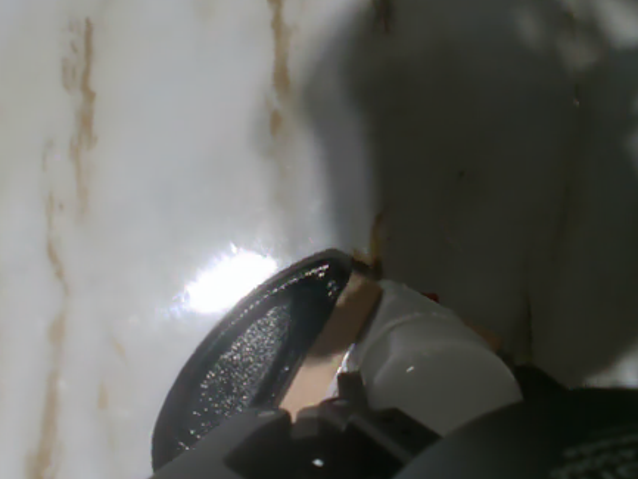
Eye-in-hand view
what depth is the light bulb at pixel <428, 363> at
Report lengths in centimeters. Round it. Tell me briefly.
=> The estimated depth of the light bulb at pixel <428, 363> from the camera is 19 cm.
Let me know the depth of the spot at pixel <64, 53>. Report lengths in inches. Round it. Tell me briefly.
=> Along the camera's viewing axis, the spot at pixel <64, 53> is 12 in out.
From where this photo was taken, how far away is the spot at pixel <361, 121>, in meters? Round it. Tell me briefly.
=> The spot at pixel <361, 121> is at a depth of 0.30 m.
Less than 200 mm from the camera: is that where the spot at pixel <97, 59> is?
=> No
